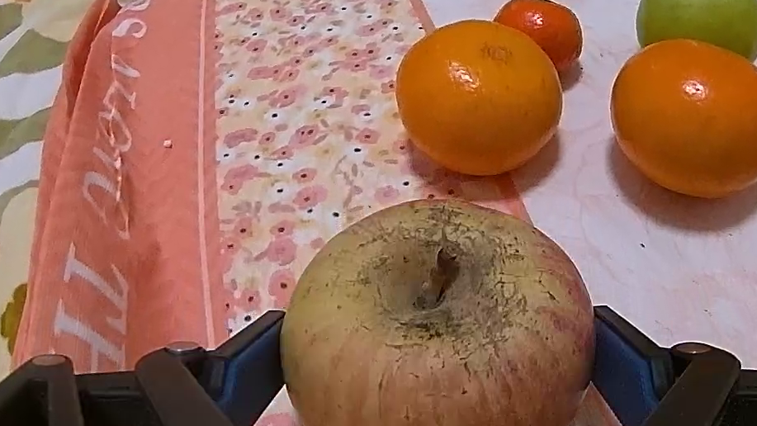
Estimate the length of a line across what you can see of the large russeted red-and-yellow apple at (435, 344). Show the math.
Physical span: about 6.5 cm
Edge pixels: (281, 344), (593, 344)
Span in pixels = 593 - 281 = 312 px
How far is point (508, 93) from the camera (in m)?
0.201
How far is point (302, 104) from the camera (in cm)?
26.1
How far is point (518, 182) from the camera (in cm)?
22.4
